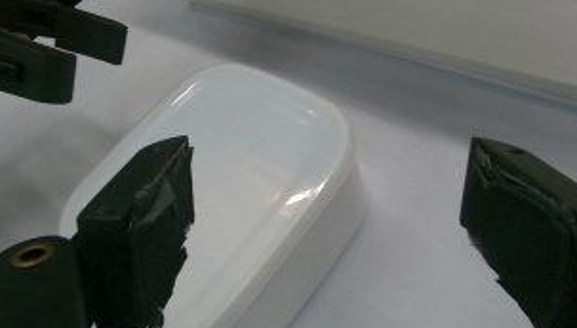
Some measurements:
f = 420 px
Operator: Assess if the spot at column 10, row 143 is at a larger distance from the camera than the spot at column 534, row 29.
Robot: yes
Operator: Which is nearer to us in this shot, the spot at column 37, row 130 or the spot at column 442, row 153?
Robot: spot at column 442, row 153
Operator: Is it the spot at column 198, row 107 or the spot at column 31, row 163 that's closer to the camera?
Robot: spot at column 198, row 107
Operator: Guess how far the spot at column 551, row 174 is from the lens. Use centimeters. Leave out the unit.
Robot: 7.9
